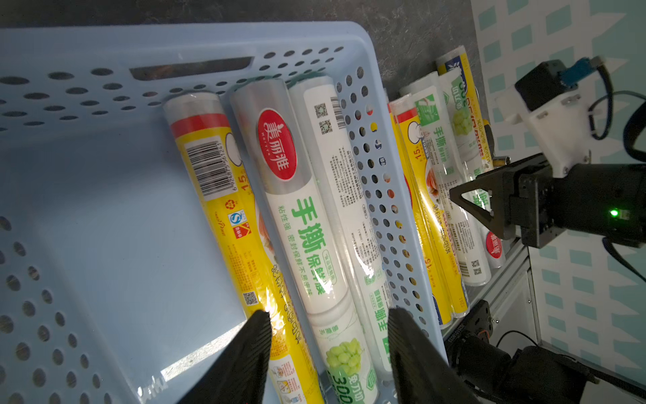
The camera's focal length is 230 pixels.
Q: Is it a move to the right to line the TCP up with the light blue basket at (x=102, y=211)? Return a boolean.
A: False
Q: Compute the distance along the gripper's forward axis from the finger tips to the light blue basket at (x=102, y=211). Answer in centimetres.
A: 7.6
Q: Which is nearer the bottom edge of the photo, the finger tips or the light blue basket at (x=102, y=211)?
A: The finger tips
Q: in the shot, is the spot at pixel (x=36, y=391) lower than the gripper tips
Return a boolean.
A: True
